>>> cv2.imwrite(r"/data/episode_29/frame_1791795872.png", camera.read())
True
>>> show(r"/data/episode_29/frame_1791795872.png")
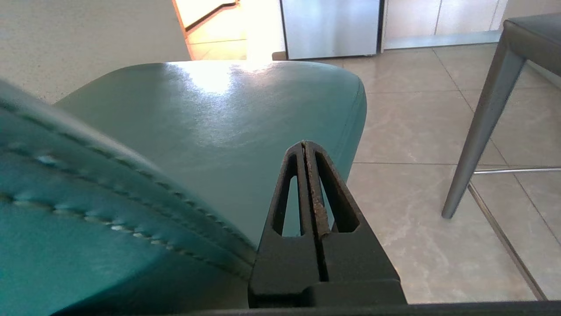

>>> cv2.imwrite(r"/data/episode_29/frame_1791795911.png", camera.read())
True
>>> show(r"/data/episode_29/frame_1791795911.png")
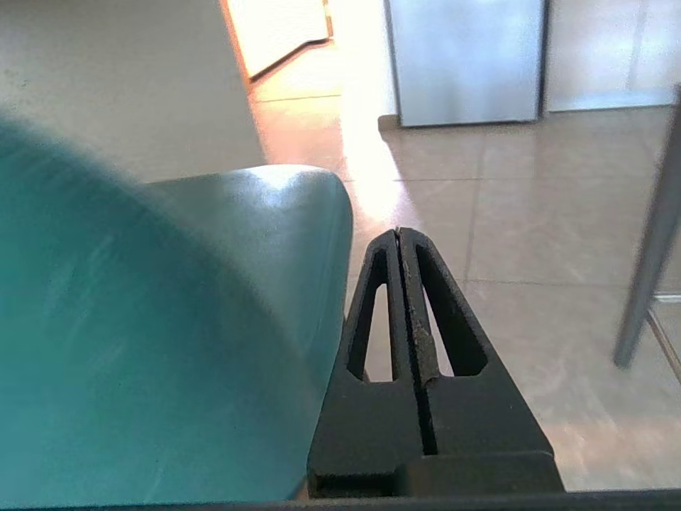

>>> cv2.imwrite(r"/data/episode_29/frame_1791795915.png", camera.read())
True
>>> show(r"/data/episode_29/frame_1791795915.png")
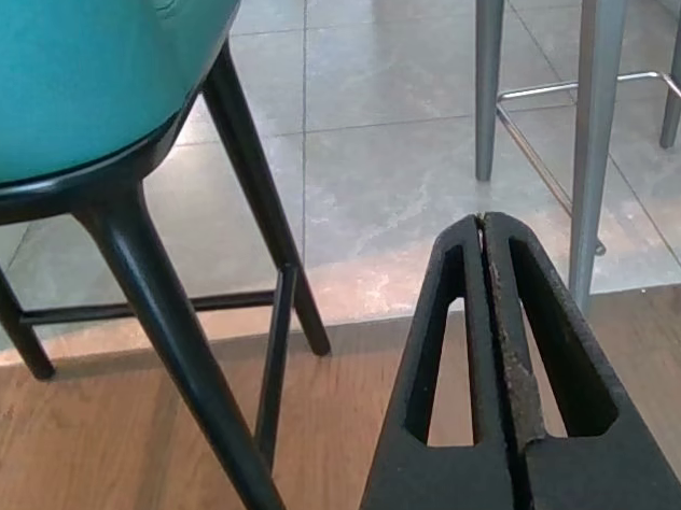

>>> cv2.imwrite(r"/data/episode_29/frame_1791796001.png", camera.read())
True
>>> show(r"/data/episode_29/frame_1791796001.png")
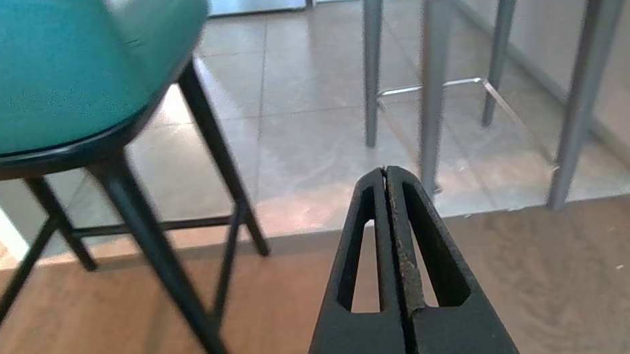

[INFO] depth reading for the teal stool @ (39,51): 337 millimeters
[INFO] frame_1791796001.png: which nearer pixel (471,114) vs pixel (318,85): Pixel (471,114)
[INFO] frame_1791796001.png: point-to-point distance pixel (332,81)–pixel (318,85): 66 millimeters
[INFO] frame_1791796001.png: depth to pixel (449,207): 1079 millimeters
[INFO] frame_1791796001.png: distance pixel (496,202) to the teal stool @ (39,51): 1009 millimeters
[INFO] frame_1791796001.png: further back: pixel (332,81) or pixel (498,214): Pixel (332,81)
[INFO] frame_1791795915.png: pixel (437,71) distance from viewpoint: 1692 millimeters
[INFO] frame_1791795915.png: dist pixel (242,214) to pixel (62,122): 941 millimeters
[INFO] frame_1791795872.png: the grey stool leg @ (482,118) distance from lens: 647 millimeters
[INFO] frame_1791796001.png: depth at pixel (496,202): 1072 millimeters
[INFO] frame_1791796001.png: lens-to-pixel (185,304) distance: 567 millimeters
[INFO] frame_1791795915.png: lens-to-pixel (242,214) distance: 1317 millimeters
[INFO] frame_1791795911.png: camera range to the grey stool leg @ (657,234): 722 millimeters
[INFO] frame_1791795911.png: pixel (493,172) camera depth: 1699 millimeters
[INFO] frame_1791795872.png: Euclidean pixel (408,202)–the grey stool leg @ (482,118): 384 millimeters
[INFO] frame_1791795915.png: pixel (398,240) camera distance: 1200 millimeters
